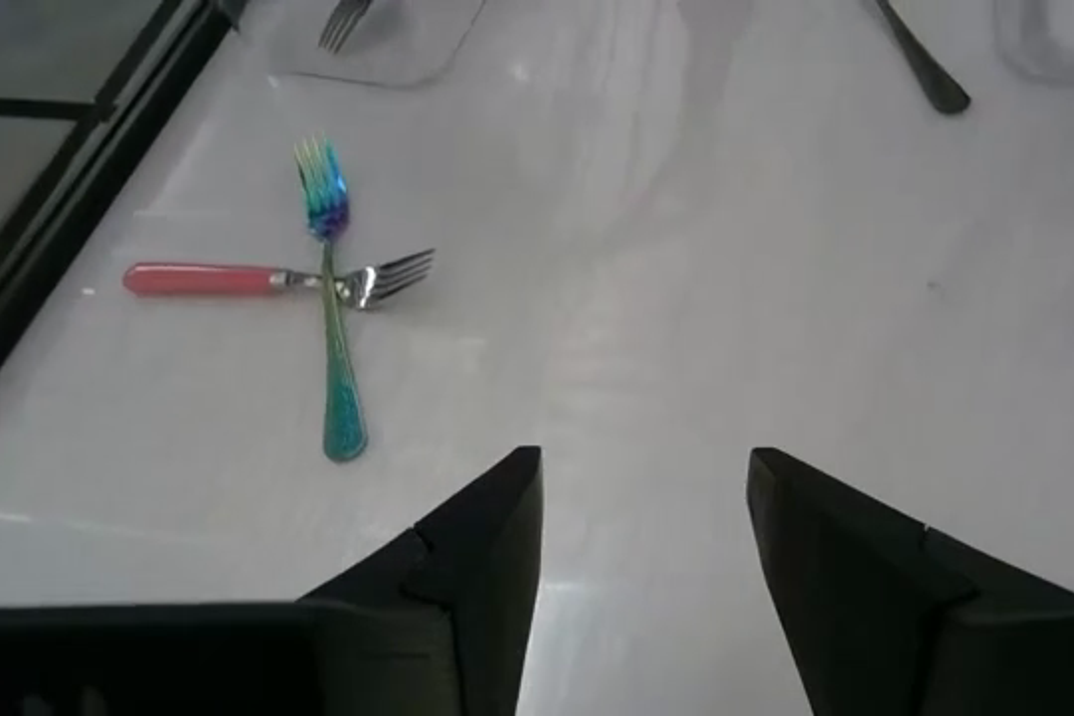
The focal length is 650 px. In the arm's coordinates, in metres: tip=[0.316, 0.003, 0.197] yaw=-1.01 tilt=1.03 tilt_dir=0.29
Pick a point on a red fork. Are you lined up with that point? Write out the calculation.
Red fork: at (243, 279)
Where the gripper would land if lowered vertically: (419, 665)
Offset right in the image ≈ -0.106 m
Offset up in the image ≈ 0.153 m
Image right, in the arm's axes = (cos(yaw), sin(yaw)) = (cos(-1.01), sin(-1.01)) = (0.532, -0.847)
Image up, in the arm's axes = (-sin(yaw), cos(yaw)) = (0.847, 0.532)
Move = offset right × image right + offset up × image up = -0.106 × (0.532, -0.847) + 0.153 × (0.847, 0.532) = (0.073, 0.171) m
Goal = tip + move = (0.316, 0.003) + (0.073, 0.171) = (0.389, 0.174) m
Length of the move = √(0.073² + 0.171²) = 0.186 m
Lined up (within 0.02 m)? 0.186 ≥ 0.02, so no
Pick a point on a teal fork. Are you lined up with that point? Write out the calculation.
Teal fork: at (333, 327)
Where the gripper would land if lowered vertically: (419, 665)
Offset right in the image ≈ -0.064 m
Offset up in the image ≈ 0.136 m
Image right, in the arm's axes = (cos(yaw), sin(yaw)) = (cos(-1.01), sin(-1.01)) = (0.532, -0.847)
Image up, in the arm's axes = (-sin(yaw), cos(yaw)) = (0.847, 0.532)
Move = offset right × image right + offset up × image up = -0.064 × (0.532, -0.847) + 0.136 × (0.847, 0.532) = (0.081, 0.127) m
Goal = tip + move = (0.316, 0.003) + (0.081, 0.127) = (0.397, 0.130) m
Length of the move = √(0.081² + 0.127²) = 0.151 m
Lined up (within 0.02 m)? 0.151 ≥ 0.02, so no
